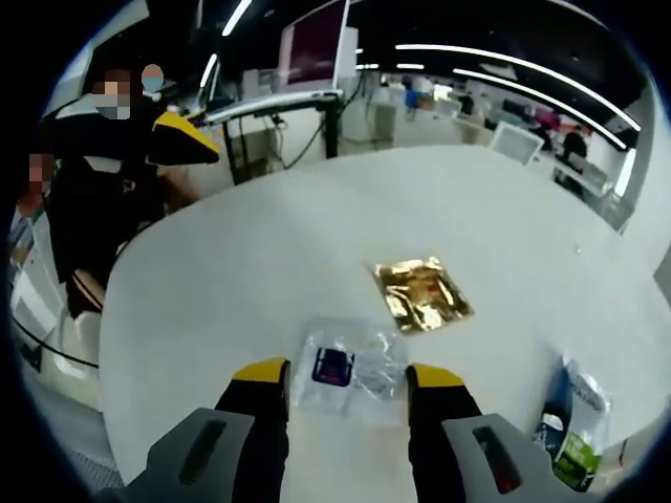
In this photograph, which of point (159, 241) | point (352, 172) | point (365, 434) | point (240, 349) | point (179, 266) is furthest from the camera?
point (352, 172)

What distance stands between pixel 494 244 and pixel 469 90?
419.7 centimetres

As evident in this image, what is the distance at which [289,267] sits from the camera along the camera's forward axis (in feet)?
0.587

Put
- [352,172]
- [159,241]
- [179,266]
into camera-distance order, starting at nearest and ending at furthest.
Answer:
[179,266]
[159,241]
[352,172]

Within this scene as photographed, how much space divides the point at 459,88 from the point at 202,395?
4.447 metres

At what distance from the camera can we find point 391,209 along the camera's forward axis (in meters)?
0.254

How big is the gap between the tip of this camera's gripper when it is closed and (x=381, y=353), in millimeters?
8

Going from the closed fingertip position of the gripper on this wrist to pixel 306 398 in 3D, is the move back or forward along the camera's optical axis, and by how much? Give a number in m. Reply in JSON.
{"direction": "back", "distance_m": 0.023}

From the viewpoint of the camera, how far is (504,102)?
2281mm

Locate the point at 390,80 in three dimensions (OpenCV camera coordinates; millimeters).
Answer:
(710, -3193, 2885)

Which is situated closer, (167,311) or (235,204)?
(167,311)

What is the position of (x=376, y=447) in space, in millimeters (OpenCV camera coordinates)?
(14, 96, 84)

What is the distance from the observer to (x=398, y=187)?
0.302 m

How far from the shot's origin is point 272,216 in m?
0.238

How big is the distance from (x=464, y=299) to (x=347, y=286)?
3.69 inches

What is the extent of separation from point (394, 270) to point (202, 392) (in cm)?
16.8

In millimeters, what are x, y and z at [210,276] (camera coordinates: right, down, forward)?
(-123, 13, 168)

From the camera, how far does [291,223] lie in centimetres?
22.6

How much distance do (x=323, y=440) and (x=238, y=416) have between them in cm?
5.8

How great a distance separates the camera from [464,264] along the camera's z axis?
0.187 meters

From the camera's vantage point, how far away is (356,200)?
266 millimetres

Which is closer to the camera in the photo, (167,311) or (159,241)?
(167,311)

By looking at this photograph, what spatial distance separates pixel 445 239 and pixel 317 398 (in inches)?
7.38

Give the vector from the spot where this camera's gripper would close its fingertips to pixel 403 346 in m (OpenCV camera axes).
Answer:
(0.022, -0.002, 0.003)

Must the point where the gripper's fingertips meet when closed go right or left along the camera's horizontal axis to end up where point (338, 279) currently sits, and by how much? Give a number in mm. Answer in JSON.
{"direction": "left", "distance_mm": 20}

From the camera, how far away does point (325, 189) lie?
0.290 meters

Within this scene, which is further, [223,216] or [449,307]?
[223,216]
